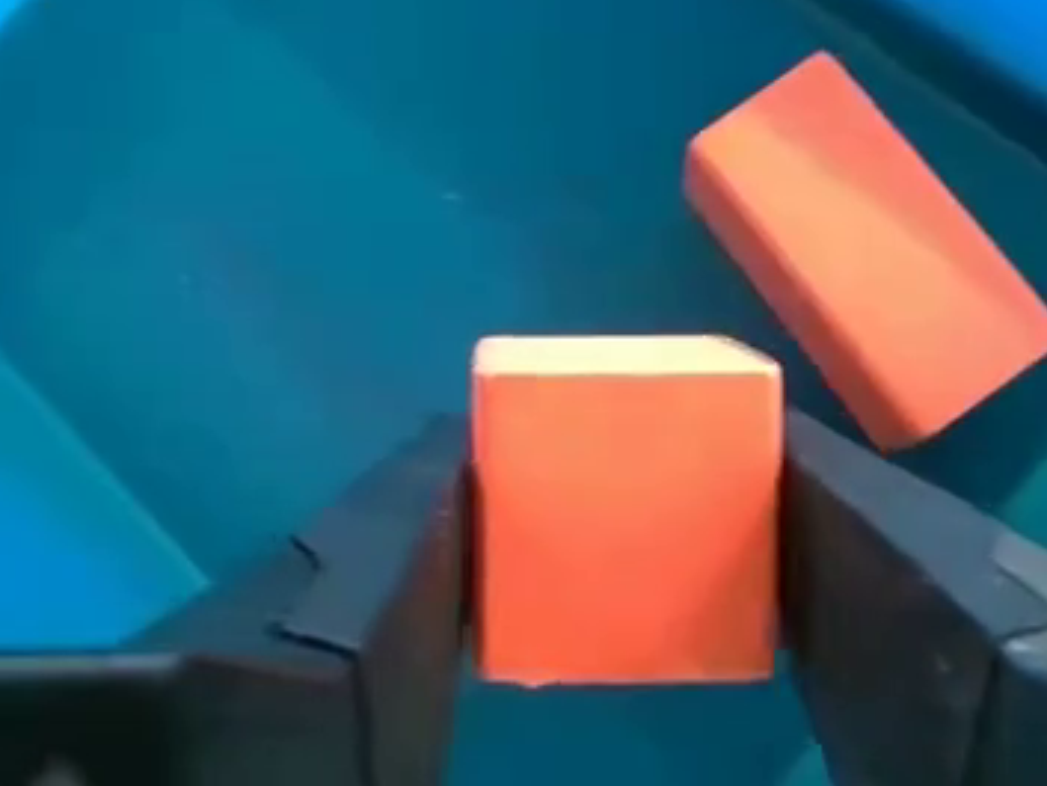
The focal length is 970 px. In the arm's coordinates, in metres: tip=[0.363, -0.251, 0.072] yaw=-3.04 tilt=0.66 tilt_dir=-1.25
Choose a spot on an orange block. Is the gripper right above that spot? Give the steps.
Orange block: at (624, 502)
Going straight down, the gripper lands at: (620, 449)
Gap right in the picture ≈ 0.001 m
Gap up in the picture ≈ -0.007 m
Picture right, in the arm's axes = (cos(yaw), sin(yaw)) = (cos(-3.04), sin(-3.04)) = (-0.995, -0.101)
Picture up, in the arm's axes = (-sin(yaw), cos(yaw)) = (0.101, -0.995)
Move = gap right * picture right + gap up * picture up = 0.001 * (-0.995, -0.101) + (-0.007) * (0.101, -0.995) = (-0.002, 0.007) m
Target = tip + move = (0.363, -0.251) + (-0.002, 0.007) = (0.361, -0.244) m
Distance to move = sqrt((-0.002)^2 + 0.007^2) = 0.007 m
Lined up (within 0.02 m)? 0.007 < 0.02, so yes
